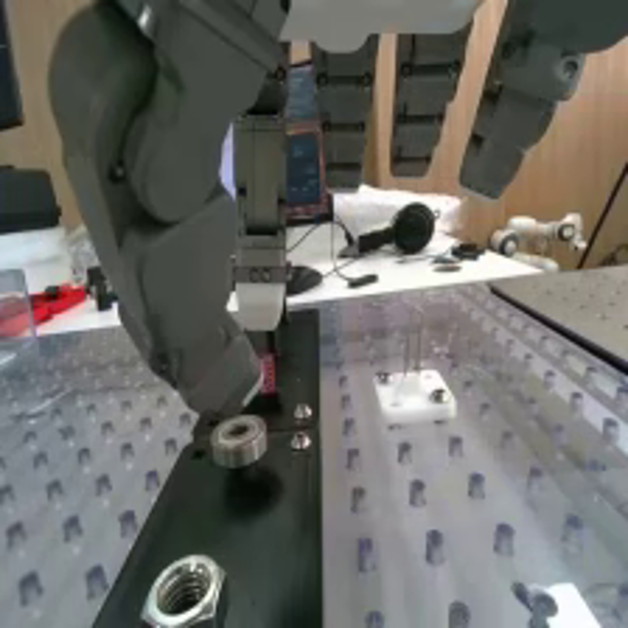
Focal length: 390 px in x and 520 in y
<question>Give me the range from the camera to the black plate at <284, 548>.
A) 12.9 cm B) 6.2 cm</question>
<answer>A)</answer>
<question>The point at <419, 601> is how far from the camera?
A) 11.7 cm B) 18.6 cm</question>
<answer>A)</answer>
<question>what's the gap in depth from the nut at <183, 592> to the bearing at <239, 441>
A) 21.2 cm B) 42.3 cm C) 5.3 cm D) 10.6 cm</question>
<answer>C)</answer>
